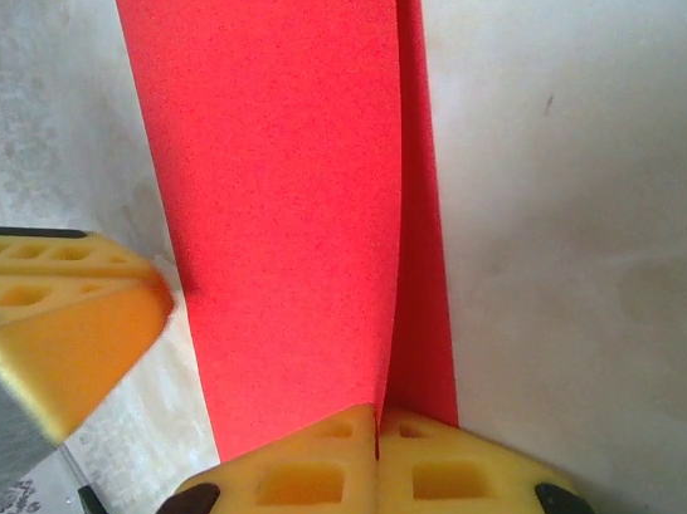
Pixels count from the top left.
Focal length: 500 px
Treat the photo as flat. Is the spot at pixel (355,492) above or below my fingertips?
In the photo, the spot at pixel (355,492) is below the fingertips.

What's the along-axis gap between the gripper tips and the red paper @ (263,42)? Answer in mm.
Looks like 29 mm.

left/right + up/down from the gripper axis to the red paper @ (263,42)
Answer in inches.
The gripper should go 0.8 in left and 2.6 in up.

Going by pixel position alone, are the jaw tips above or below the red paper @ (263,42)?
The jaw tips appear below the red paper @ (263,42) in the frame.

